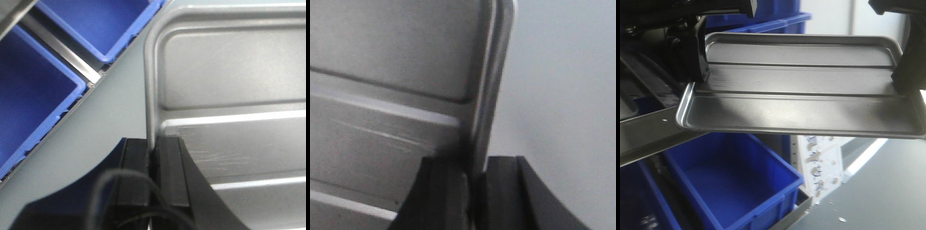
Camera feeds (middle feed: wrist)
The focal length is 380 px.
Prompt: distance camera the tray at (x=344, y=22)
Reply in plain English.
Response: Roughly 4.4 inches from the viewpoint.

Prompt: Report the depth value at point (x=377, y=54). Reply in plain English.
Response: Around 4.5 inches.

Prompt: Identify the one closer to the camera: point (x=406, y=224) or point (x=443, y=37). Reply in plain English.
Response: Looks like point (x=406, y=224).

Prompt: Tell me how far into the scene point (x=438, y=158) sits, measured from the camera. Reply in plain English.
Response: About 4.2 inches from the camera.

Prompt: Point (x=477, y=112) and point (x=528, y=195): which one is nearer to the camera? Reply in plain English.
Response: Point (x=528, y=195) is in front.

